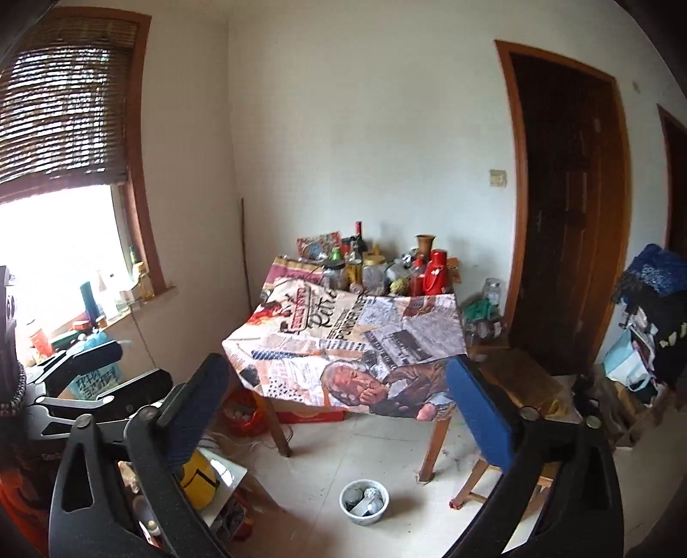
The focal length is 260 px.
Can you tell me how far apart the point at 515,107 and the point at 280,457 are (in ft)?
6.683

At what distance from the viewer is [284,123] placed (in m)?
1.216

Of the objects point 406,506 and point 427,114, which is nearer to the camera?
point 406,506

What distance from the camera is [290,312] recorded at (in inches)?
39.37

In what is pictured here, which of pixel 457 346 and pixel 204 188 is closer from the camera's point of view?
pixel 457 346

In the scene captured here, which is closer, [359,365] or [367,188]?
[359,365]

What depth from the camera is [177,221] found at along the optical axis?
1.044m

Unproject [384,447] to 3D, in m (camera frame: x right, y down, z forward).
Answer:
(0.244, 0.807, 1.104)

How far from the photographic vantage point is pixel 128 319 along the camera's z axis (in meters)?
0.788

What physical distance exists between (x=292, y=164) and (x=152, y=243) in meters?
0.808

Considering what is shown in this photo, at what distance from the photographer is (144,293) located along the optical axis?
0.878 metres

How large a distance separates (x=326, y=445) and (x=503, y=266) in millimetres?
1279

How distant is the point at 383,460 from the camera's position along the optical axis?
1.035 meters

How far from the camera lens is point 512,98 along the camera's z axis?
0.792 m

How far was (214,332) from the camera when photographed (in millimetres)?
1306

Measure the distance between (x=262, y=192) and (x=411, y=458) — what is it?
160.7 centimetres

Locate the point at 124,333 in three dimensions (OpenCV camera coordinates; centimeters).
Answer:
(-81.0, 19.2, 76.6)
